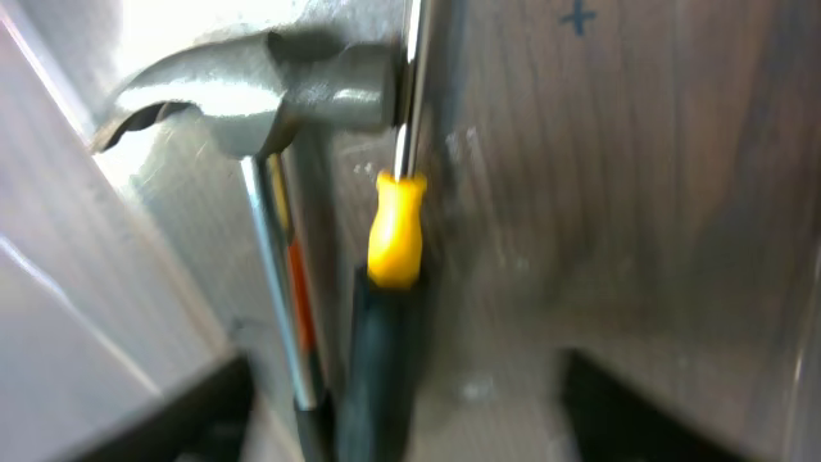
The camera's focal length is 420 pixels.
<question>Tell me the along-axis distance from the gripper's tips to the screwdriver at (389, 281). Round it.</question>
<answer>approximately 1cm</answer>
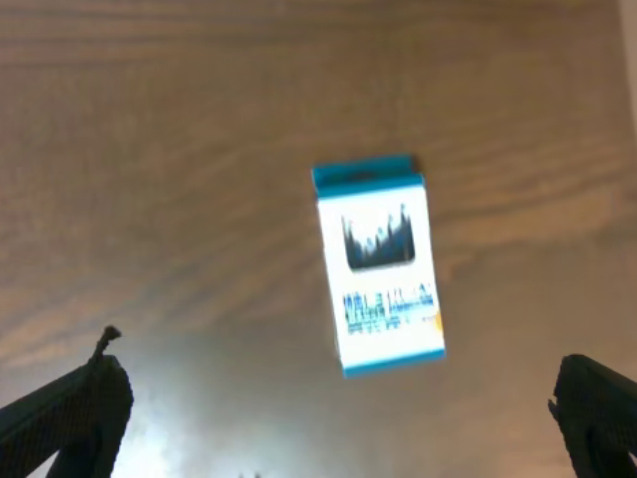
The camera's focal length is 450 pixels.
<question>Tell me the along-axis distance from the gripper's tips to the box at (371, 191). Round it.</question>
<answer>approximately 22cm</answer>
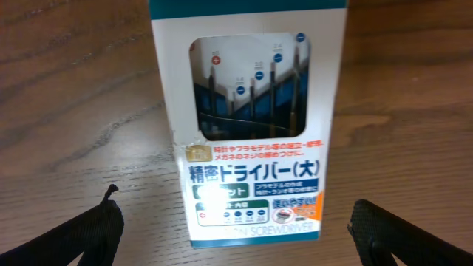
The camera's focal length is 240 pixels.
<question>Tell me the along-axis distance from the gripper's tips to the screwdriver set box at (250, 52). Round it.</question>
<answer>approximately 5cm</answer>
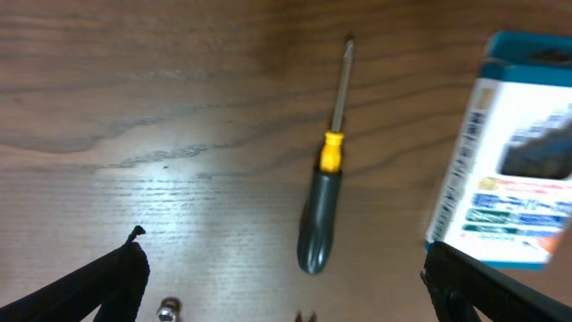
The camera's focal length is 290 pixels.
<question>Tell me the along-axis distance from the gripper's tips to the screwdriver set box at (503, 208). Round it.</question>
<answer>approximately 8cm</answer>
